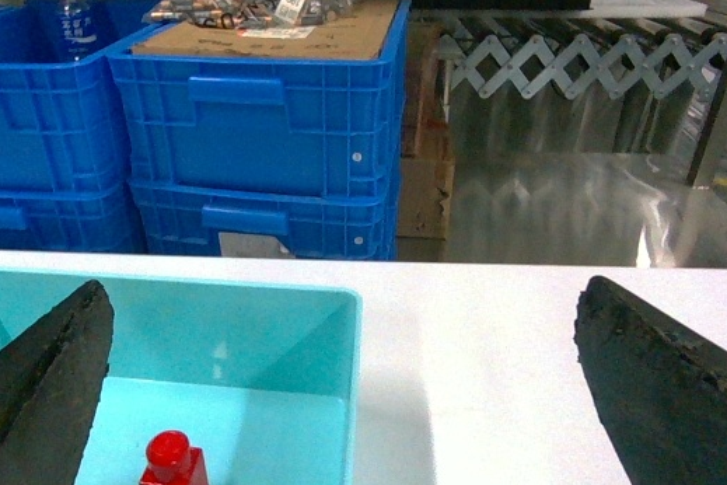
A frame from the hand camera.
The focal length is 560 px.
What is the lateral distance, with direction, from the gripper tips to the small glossy red plastic block @ [174, 478]? Give it in centimetres. No need to be exact. Format: JSON Use signs: + is right. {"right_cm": -8}
What is the remaining forward travel for the fingers to reach the small glossy red plastic block @ [174, 478]? Give it in centimetres. No need to be exact. Format: JSON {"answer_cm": 12}
In the wrist cam view, is the small glossy red plastic block @ [174, 478] up or down from where the gripper points, and by how much? Give it in centimetres. No need to be exact. Format: JSON Use signs: + is down. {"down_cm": 24}
